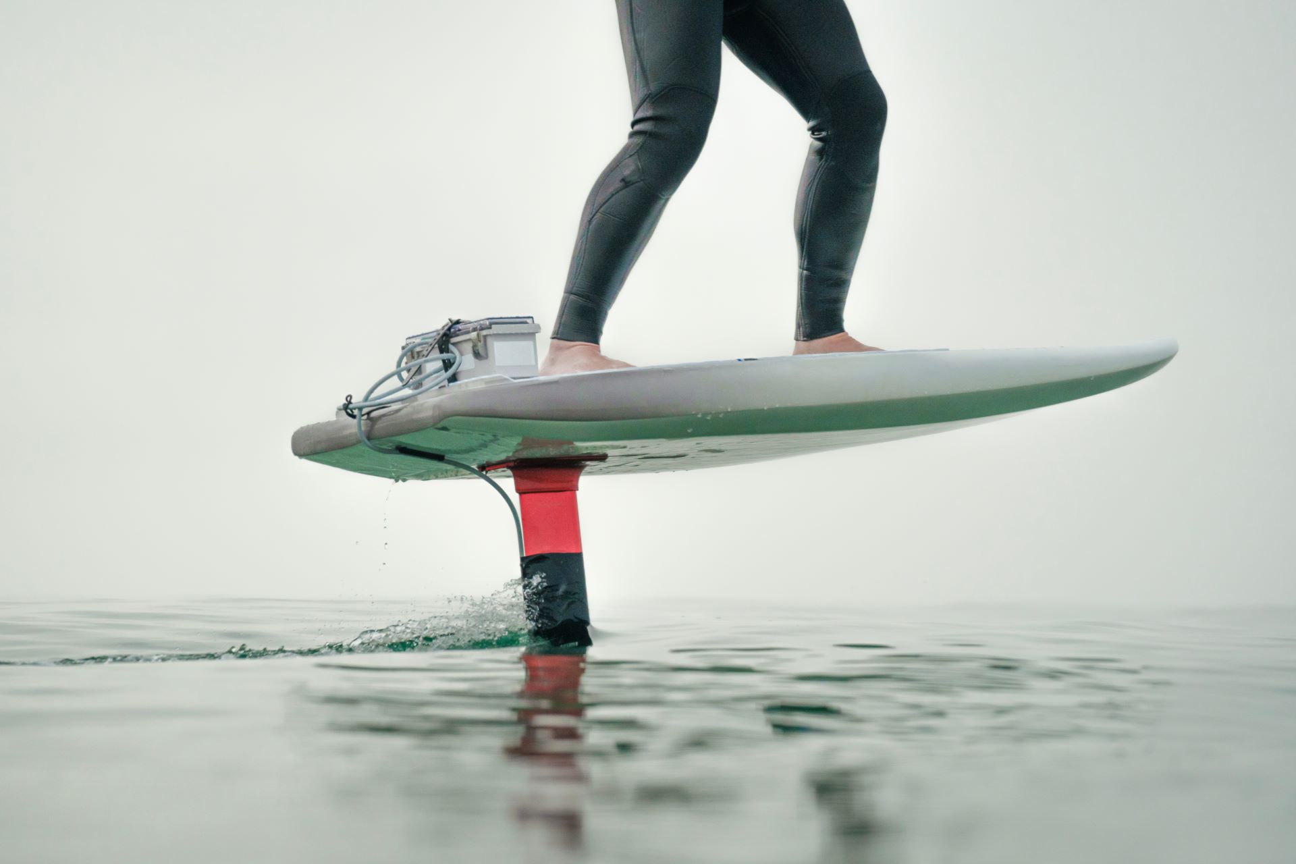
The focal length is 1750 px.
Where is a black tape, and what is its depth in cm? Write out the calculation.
Pixel: (556, 597)
Opposite edges: (547, 553), (568, 644)
Span in pixels = sqrt((568 - 547)^2 + (644 - 553)^2) = 93 px
Real span: about 17.9 cm
Depth = focal length * real span / span in pixels = 1750 * 17.9 / 93 = 336.8 cm
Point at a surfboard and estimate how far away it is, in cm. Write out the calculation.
Pixel: (721, 411)
Opposite edges: (293, 449), (1174, 352)
Span in pixels = sqrt((1174 - 293)^2 + (449 - 352)^2) = 886 px
Real span: about 160.6 cm
Depth = focal length * real span / span in pixels = 1750 * 160.6 / 886 = 317.2 cm
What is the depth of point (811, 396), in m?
3.13
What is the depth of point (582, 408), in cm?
301.4
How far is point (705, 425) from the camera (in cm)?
310.9
